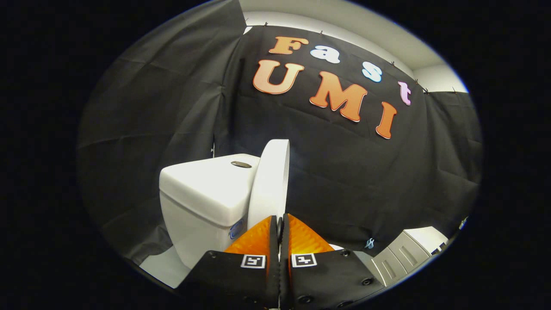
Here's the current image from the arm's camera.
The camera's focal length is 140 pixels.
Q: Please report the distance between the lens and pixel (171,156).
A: 28.7 inches.
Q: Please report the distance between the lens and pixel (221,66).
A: 33.7 inches.
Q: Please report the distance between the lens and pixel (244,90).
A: 39.9 inches.
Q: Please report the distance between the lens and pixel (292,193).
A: 43.2 inches.
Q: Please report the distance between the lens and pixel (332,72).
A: 34.2 inches.
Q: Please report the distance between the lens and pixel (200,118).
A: 34.5 inches.
